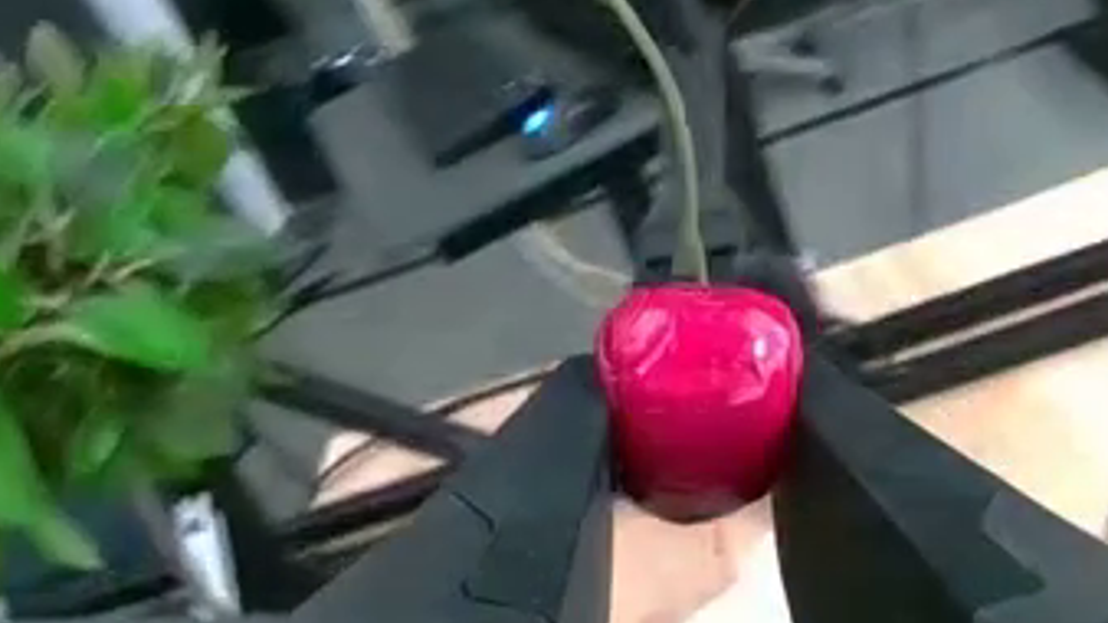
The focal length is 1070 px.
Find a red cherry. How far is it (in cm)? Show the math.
Pixel: (699, 352)
Opposite edges: (699, 286), (699, 516)
Size in the image = 516 − 286 = 230 px
True size ≈ 2.1 cm
Depth = focal length × true size / size in the image = 1070 × 2.1 / 230 = 9.8 cm
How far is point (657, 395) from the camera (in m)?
0.093
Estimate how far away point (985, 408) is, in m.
0.677
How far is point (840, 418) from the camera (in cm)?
8.8
